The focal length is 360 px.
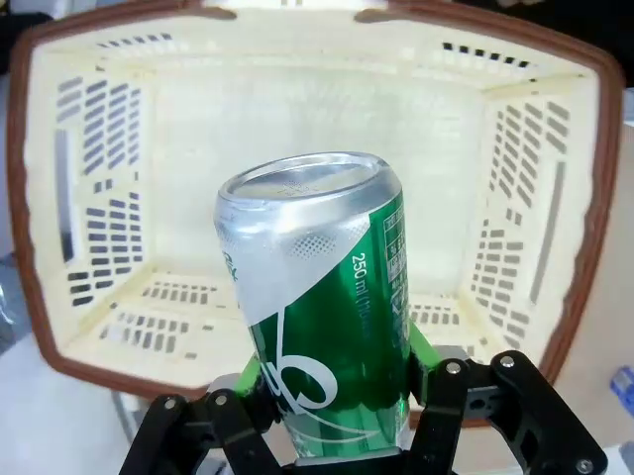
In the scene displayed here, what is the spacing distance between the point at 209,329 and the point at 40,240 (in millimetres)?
163

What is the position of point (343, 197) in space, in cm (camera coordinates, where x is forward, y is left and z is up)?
(8.2, -0.6, 1.1)

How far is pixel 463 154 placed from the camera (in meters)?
0.351

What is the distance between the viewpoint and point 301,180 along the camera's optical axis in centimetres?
9.4

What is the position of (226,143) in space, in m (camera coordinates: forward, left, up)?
(0.361, 0.096, 0.105)

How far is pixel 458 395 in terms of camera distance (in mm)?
90

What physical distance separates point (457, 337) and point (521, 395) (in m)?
0.239

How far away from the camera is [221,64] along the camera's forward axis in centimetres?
32.2

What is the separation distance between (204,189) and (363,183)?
0.324 m

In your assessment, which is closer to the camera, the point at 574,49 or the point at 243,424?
the point at 243,424

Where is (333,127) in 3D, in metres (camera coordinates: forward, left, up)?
(0.352, -0.016, 0.119)

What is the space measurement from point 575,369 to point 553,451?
0.512m

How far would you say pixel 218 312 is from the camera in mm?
332

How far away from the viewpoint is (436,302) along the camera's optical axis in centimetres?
37.5

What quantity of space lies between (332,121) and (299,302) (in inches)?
11.66

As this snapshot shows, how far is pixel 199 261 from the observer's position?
1.315 feet

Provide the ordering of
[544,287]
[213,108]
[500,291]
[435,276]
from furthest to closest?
[435,276], [213,108], [500,291], [544,287]

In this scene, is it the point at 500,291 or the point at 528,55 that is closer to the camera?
the point at 528,55

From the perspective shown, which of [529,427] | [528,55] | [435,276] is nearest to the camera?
[529,427]

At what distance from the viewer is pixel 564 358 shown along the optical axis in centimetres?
19.2

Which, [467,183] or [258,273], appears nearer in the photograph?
[258,273]

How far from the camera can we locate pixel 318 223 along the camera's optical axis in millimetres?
82

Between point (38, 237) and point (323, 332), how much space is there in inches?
9.09
